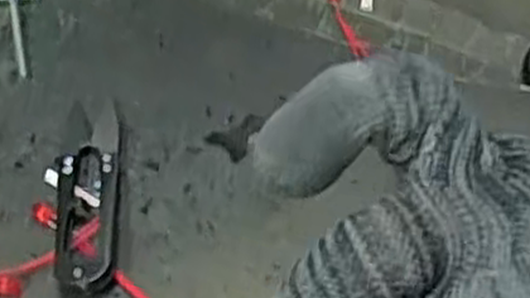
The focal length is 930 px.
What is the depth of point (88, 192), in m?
0.328
